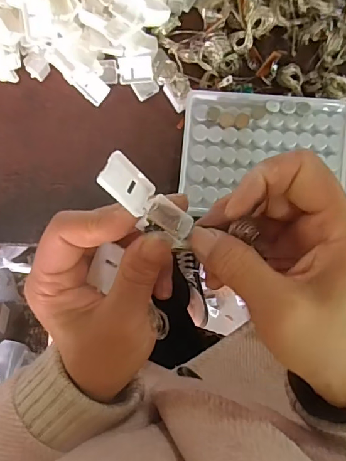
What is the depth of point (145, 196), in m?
0.203
